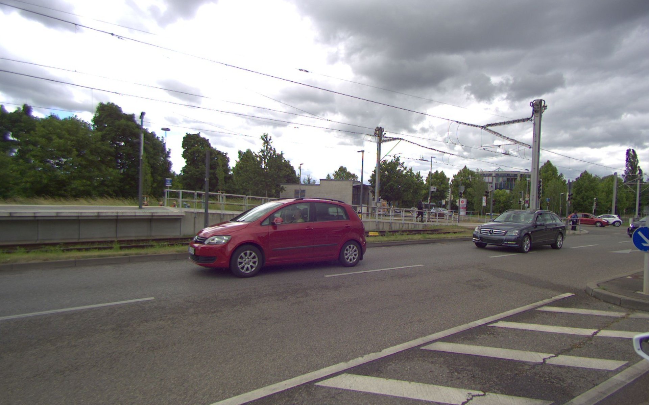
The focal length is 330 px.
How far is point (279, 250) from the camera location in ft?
22.6

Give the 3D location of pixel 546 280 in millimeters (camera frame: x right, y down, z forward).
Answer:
(4500, 1503, 6833)

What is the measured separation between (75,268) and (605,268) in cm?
1221

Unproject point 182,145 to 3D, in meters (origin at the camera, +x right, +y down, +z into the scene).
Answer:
(-18.55, -7.27, 42.62)

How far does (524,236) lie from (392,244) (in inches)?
177

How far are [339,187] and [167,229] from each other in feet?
78.7

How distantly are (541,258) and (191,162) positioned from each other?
40.6 metres

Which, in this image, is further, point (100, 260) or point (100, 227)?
point (100, 227)

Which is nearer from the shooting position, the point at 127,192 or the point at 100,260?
the point at 100,260

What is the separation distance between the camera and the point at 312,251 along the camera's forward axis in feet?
24.0

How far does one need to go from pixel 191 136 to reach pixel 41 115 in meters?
15.4

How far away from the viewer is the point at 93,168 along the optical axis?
30130 mm

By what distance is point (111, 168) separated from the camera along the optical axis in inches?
1215

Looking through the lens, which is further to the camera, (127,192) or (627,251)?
(127,192)

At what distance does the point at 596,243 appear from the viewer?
46.8ft

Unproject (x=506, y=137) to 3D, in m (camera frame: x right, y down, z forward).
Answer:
(12.04, -4.36, 22.36)

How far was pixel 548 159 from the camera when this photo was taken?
253 ft

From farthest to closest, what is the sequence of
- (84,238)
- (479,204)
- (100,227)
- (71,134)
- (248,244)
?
(479,204) → (71,134) → (100,227) → (84,238) → (248,244)

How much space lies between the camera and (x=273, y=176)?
113 feet

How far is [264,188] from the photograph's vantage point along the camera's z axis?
43400 millimetres

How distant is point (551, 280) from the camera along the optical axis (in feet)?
22.5

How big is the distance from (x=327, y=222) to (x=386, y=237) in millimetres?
5603

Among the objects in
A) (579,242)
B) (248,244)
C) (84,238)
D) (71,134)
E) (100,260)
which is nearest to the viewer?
(248,244)
